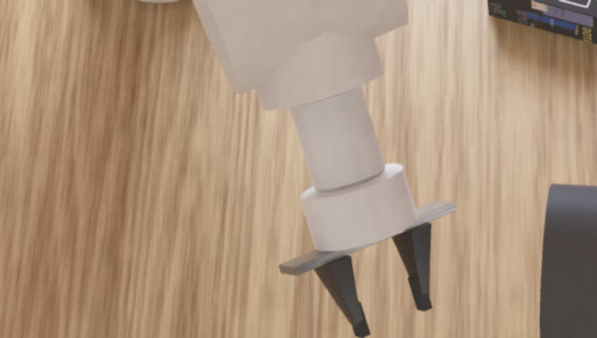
Q: Which sits closer to the camera, pixel (533, 281) or pixel (329, 189), in this frame?
[A] pixel (329, 189)
[B] pixel (533, 281)
A: [A]
Q: How far does the camera sit from pixel (285, 4)?
[A] 58 centimeters
[B] 27 centimeters
[C] 126 centimeters
[D] 12 centimeters
A: [C]
Q: Please tell me the depth of pixel (400, 158) as seen from the camera.
[A] 42 centimeters
[B] 84 centimeters
[C] 166 centimeters
[D] 329 centimeters
A: [C]
